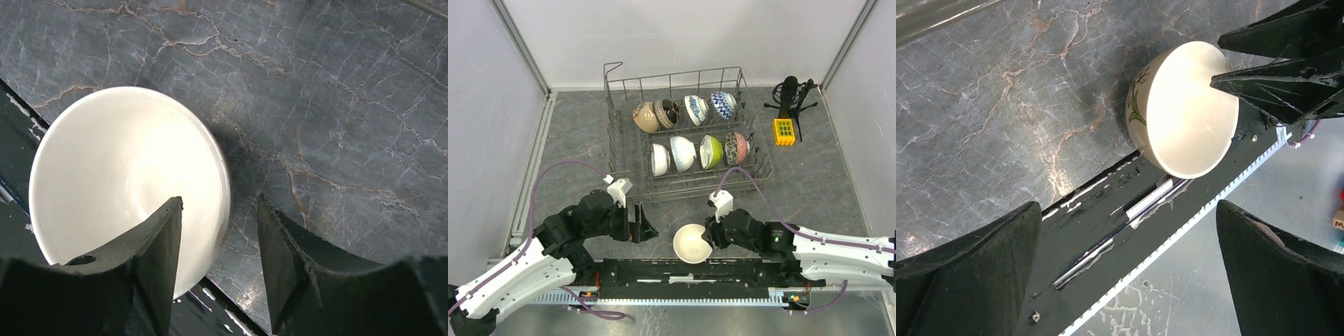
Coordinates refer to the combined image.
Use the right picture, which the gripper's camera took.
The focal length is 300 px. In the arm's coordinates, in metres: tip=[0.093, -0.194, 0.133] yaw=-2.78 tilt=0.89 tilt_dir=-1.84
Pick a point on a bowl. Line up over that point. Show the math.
Bowl: pixel (1186, 105)
Going straight down, the gripper lands at: (1036, 166)
Offset right in the image ≈ 0.136 m
Offset up in the image ≈ 0.050 m
Image right, in the arm's axes = (cos(yaw), sin(yaw)) = (cos(-2.78), sin(-2.78)) = (-0.935, -0.354)
Image up, in the arm's axes = (-sin(yaw), cos(yaw)) = (0.354, -0.935)
Move = offset right × image right + offset up × image up = 0.136 × (-0.935, -0.354) + 0.050 × (0.354, -0.935) = (-0.109, -0.095) m
Goal = tip + move = (0.093, -0.194) + (-0.109, -0.095) = (-0.016, -0.289) m
Length of the move = √((-0.109)² + (-0.095)²) = 0.145 m
Lined up before moving (within 0.02 m)? 0.145 ≥ 0.02, so no
